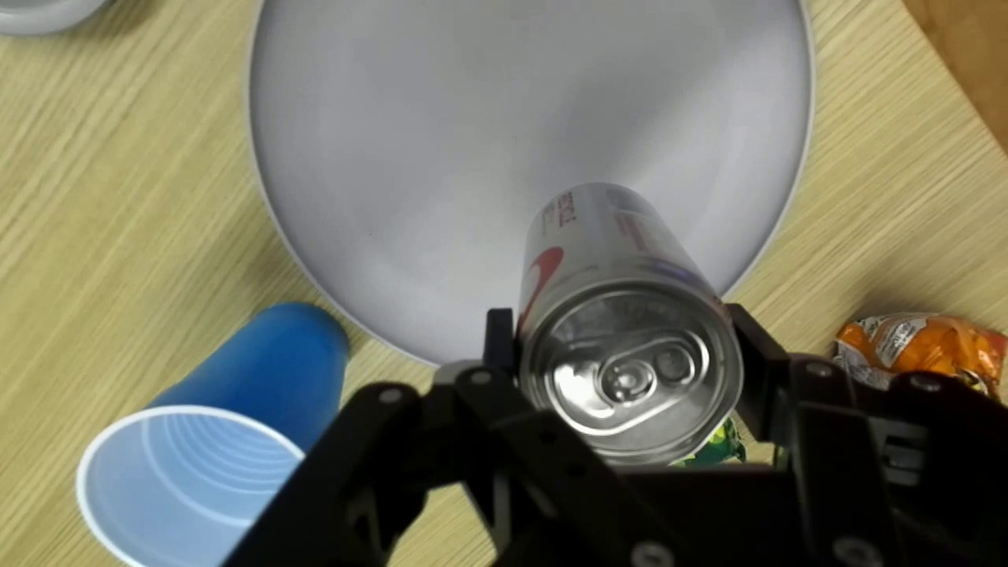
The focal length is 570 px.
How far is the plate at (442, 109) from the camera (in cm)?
28.0
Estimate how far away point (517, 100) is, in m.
0.277
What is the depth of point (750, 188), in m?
0.293
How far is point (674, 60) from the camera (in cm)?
27.3
